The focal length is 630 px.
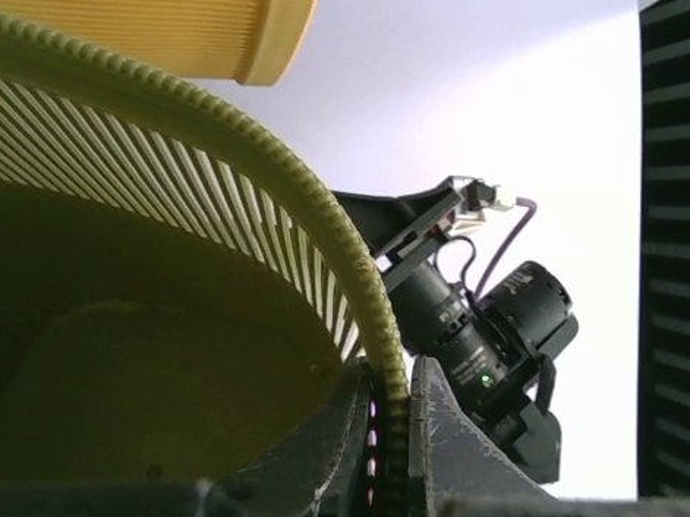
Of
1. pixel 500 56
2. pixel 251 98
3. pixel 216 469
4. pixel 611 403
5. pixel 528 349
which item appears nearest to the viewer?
pixel 216 469

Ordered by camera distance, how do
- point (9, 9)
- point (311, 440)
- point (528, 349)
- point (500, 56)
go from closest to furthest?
point (311, 440) → point (9, 9) → point (528, 349) → point (500, 56)

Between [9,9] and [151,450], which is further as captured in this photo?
[9,9]

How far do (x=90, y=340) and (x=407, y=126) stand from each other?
0.647 metres

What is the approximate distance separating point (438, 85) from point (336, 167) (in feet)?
0.580

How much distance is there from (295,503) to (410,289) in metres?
0.389

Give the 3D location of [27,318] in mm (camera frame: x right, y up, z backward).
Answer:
(-97, -19, -210)

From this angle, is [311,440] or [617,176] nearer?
[311,440]

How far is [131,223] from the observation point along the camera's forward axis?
0.179 m

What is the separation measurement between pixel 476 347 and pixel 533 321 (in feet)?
0.163

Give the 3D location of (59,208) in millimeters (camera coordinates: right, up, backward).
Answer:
(-75, 13, -181)

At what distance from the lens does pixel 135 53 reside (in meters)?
0.306

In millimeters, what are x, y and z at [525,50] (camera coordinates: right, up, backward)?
(250, 287, -845)

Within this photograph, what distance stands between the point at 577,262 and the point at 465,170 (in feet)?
0.730

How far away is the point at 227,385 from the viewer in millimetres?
197

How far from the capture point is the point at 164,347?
204mm

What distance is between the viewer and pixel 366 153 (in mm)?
792

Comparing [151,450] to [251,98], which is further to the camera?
[251,98]

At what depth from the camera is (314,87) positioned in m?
0.773

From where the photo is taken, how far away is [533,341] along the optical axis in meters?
0.470

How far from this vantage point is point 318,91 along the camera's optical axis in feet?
2.542

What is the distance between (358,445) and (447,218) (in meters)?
0.385

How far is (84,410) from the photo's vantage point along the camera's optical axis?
0.208 m
